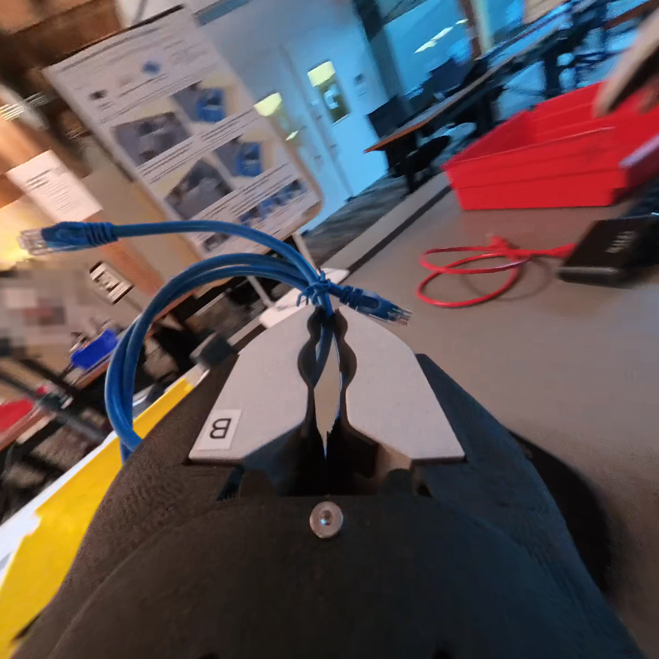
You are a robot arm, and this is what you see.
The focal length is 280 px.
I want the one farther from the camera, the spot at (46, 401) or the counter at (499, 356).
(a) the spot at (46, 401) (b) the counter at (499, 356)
a
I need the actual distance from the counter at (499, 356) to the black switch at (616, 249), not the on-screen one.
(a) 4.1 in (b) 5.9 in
b
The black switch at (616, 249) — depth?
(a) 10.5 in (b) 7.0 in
a
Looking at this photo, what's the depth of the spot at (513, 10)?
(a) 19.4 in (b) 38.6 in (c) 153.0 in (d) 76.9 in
c
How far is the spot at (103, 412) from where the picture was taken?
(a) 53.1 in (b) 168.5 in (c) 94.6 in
a
